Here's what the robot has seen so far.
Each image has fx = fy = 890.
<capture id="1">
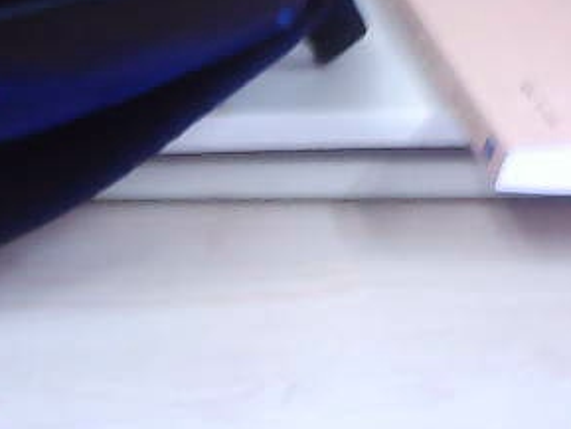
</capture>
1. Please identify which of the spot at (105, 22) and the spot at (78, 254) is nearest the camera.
the spot at (105, 22)
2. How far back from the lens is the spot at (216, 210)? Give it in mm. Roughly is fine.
approx. 398 mm
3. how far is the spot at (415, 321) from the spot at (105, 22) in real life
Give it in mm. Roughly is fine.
approx. 177 mm
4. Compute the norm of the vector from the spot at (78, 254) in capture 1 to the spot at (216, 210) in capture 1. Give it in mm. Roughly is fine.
approx. 66 mm
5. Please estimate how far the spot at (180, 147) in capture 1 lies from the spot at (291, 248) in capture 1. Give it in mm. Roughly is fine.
approx. 64 mm
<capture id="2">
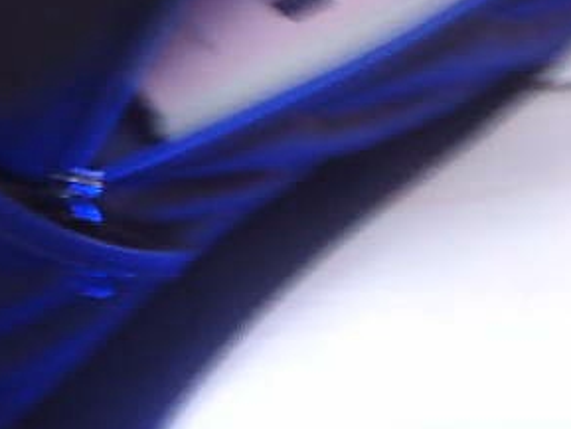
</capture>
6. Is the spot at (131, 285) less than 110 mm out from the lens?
no
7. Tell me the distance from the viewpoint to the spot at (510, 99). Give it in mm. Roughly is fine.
approx. 291 mm
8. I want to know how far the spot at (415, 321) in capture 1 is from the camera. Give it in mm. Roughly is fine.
approx. 359 mm
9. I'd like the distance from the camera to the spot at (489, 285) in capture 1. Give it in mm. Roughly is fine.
approx. 382 mm
